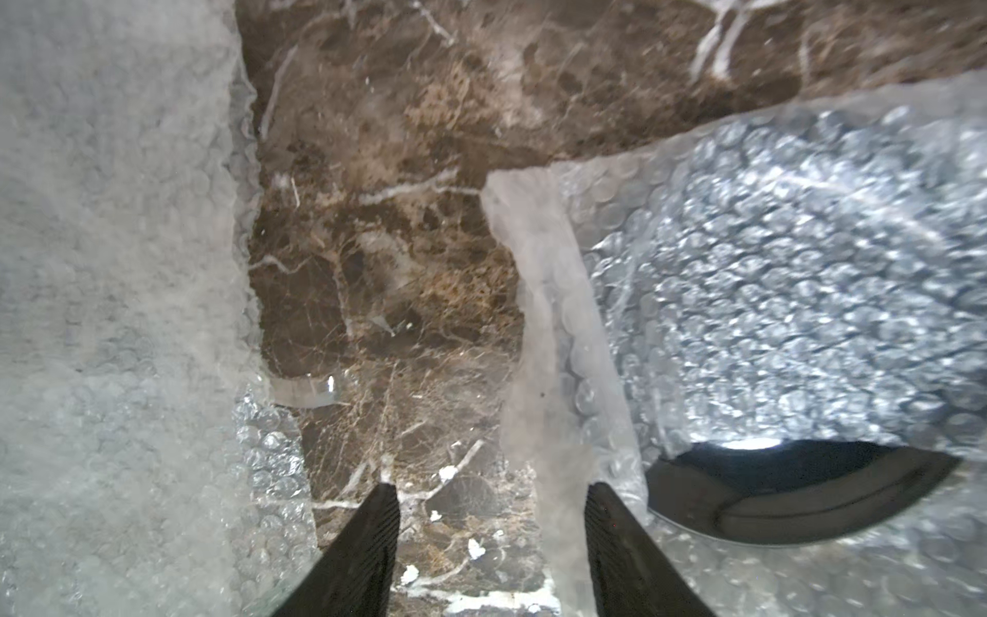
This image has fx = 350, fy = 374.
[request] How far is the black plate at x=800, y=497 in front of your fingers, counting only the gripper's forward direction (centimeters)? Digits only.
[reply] 2.4
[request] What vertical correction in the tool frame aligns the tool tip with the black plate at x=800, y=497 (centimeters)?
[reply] down: 3.1
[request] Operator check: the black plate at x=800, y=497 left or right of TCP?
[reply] right
